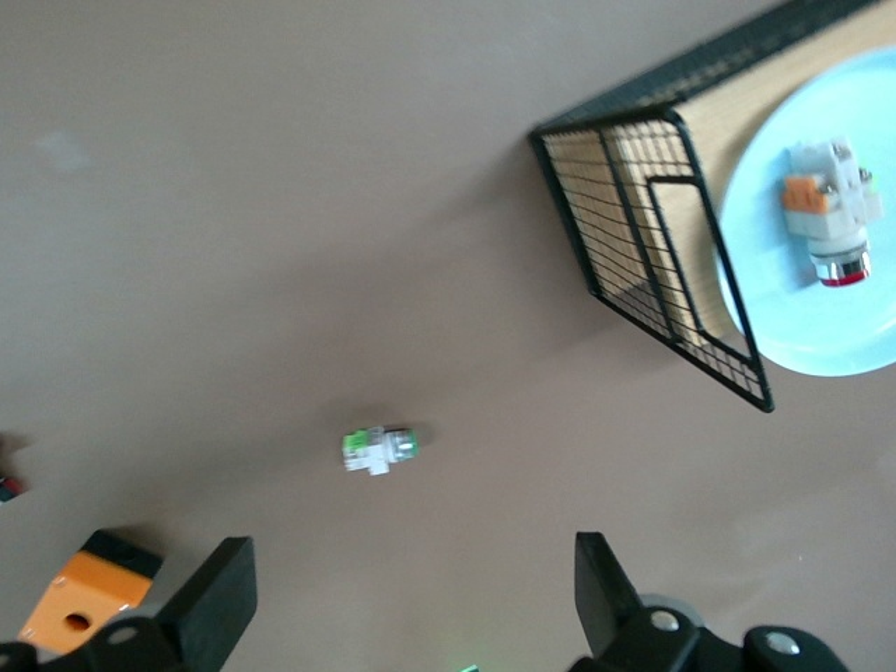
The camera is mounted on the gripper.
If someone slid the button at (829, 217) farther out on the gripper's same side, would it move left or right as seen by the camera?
right
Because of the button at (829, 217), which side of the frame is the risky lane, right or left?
right
